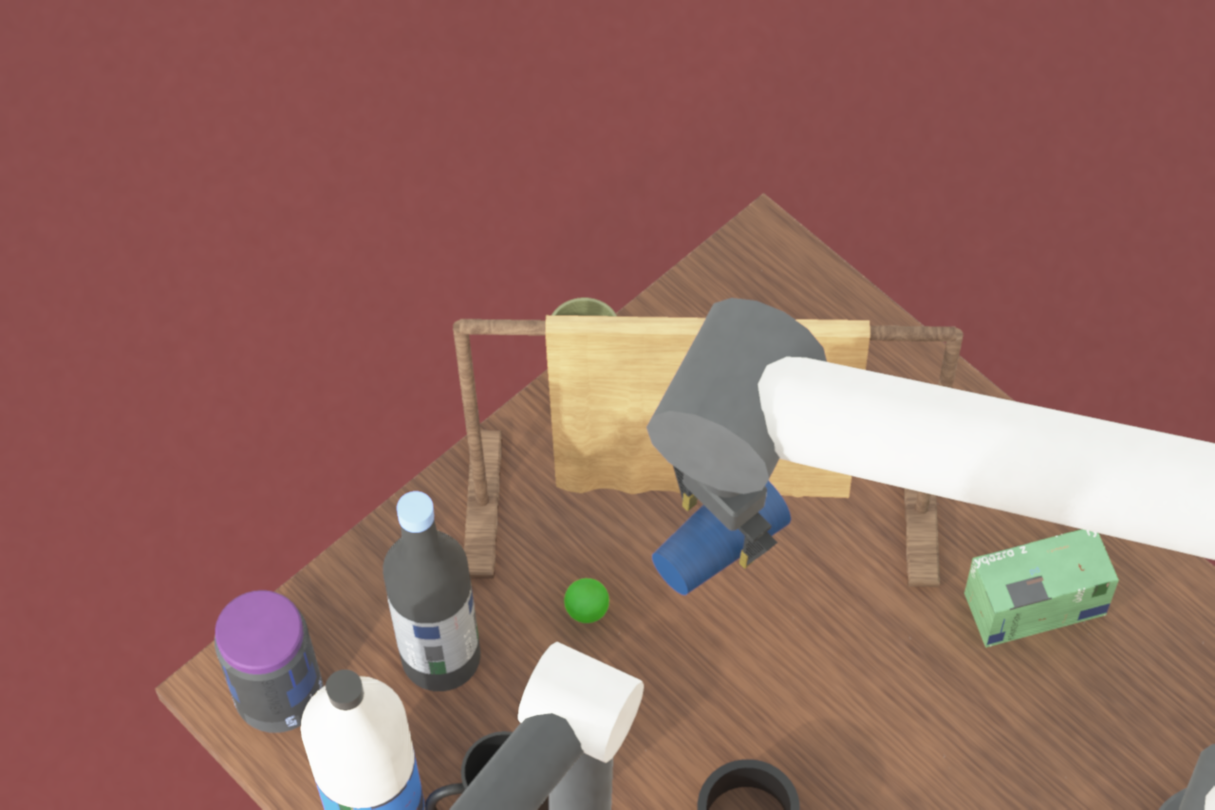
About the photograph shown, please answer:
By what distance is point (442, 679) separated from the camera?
2.359 metres

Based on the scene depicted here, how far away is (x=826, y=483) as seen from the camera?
238.4 centimetres

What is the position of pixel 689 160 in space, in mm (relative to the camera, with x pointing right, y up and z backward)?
(121, 361, -3728)

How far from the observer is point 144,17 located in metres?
3.880

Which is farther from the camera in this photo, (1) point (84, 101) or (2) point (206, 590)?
(1) point (84, 101)

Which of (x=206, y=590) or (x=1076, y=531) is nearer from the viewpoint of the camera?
(x=1076, y=531)

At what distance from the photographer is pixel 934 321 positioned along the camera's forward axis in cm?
358.1

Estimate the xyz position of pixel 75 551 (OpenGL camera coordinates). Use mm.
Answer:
(-720, -199, -3419)

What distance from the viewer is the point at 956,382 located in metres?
2.543

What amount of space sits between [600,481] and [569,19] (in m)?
1.605

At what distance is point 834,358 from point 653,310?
42.3cm

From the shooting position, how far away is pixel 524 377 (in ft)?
11.633

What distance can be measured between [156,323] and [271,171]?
0.302 metres

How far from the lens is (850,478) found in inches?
93.51

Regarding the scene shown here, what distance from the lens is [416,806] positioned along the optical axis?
223.6 centimetres

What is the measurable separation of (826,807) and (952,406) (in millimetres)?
597

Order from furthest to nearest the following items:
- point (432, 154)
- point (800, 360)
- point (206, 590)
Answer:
point (432, 154), point (206, 590), point (800, 360)
